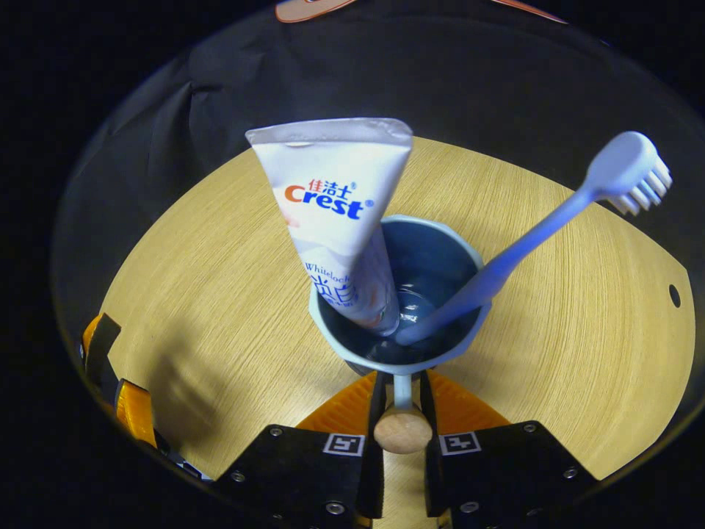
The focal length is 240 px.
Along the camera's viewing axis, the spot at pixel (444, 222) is 25.4 cm out.
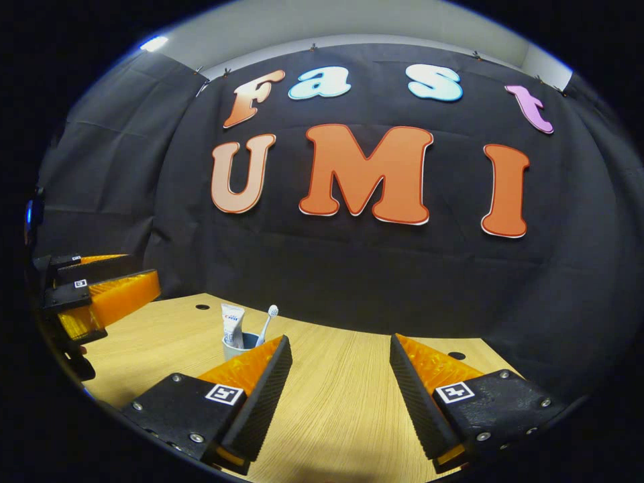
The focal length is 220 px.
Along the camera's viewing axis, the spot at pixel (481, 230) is 39.4 cm out.
